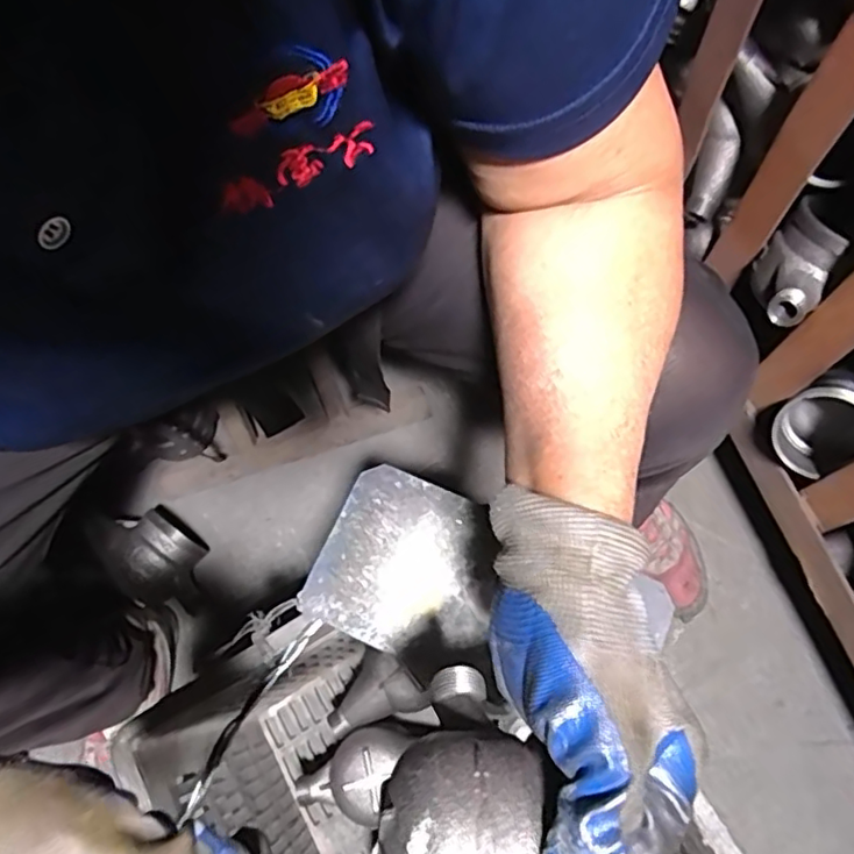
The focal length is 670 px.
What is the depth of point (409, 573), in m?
0.467
